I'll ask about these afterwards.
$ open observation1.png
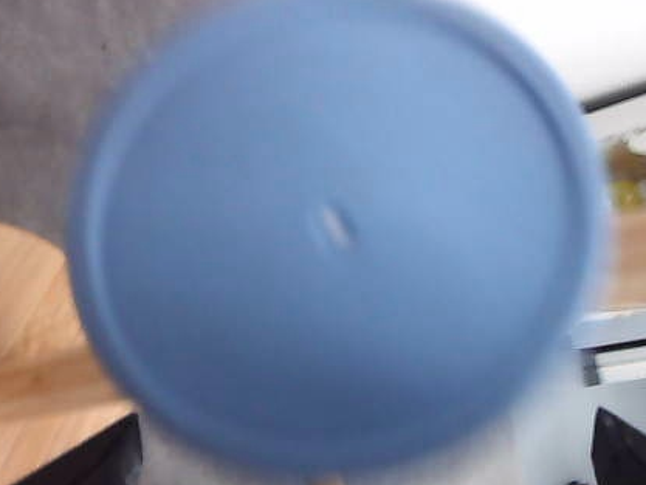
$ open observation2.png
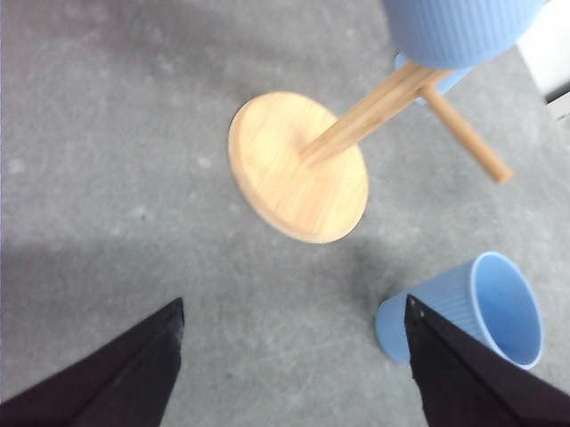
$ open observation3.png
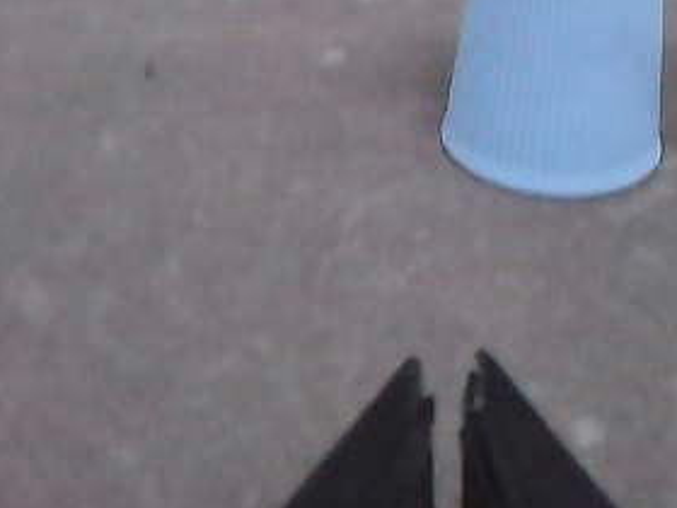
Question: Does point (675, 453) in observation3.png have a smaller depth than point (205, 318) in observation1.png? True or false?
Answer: false

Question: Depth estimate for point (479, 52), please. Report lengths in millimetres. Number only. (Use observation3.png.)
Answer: 383

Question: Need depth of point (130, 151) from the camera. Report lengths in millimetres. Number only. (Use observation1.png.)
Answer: 120

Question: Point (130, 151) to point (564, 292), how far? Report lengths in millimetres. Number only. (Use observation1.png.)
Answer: 77

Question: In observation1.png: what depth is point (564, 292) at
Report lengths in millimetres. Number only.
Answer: 119

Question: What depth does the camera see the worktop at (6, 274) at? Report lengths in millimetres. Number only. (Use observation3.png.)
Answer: 359

